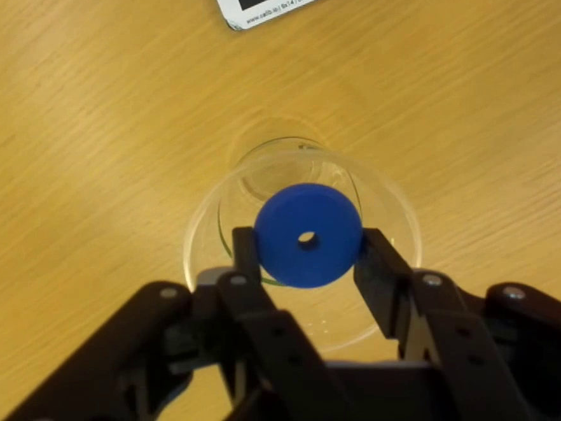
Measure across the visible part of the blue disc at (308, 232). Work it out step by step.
Actual span ≈ 3.7 cm
Edges: (308, 183), (308, 287)
Span in the image = 287 − 183 = 104 px
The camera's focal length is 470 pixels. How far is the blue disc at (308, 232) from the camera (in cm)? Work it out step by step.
Depth = focal length × actual span / span in the image = 470 × 3.7 / 104 = 16.7 cm
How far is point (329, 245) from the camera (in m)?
0.16
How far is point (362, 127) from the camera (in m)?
0.27
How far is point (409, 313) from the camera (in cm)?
12.2
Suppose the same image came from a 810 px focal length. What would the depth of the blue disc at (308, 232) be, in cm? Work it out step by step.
Depth = focal length × actual span / span in the image = 810 × 3.7 / 104 = 28.8 cm
